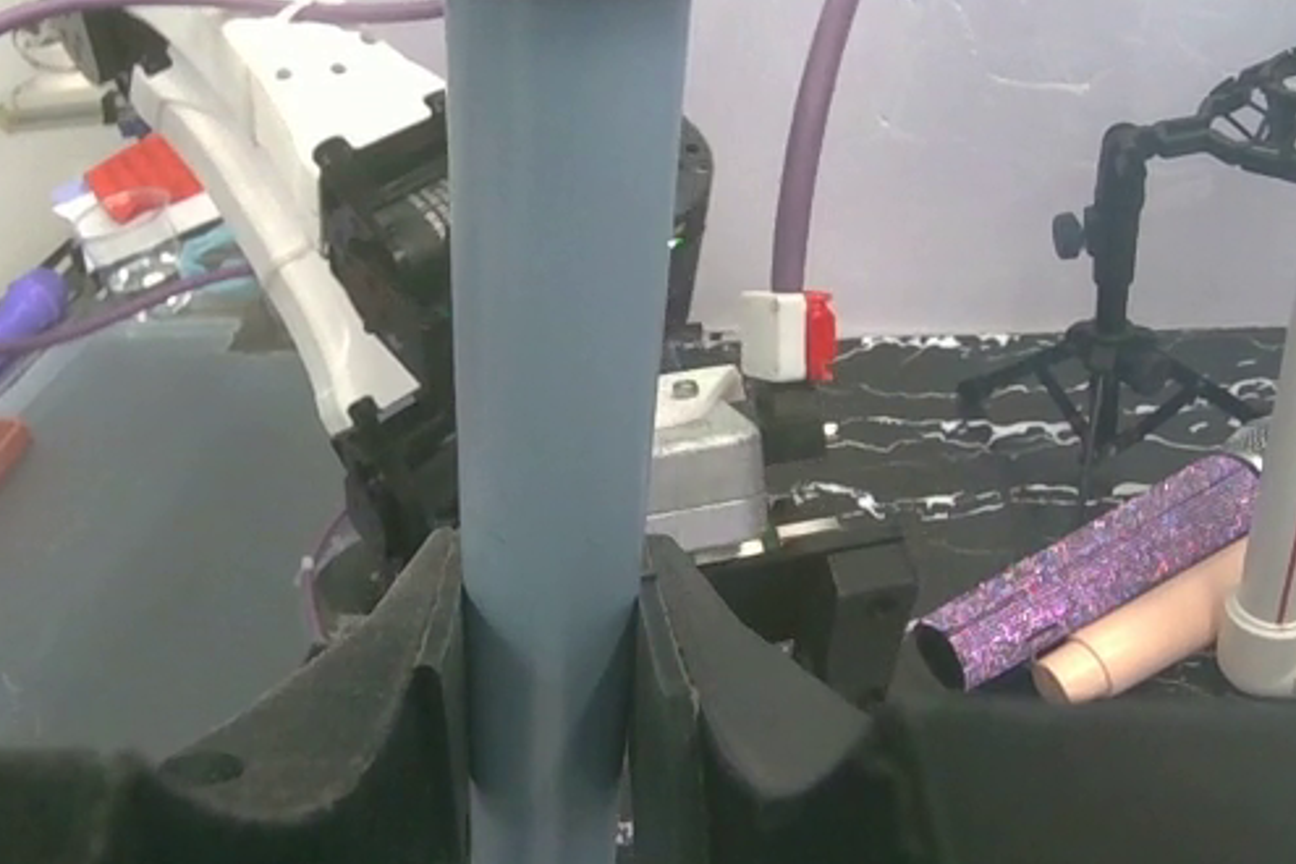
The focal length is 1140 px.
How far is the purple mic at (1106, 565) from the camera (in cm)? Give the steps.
True size ≈ 3.7 cm
Edge pixels: (1084, 528), (1126, 600)
Size in the image = √((1126 - 1084)² + (600 - 528)²) = 83 px
Depth = focal length × true size / size in the image = 1140 × 3.7 / 83 = 50.8 cm
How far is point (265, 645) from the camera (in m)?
0.64
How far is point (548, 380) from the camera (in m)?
0.10
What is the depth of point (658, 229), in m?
0.10
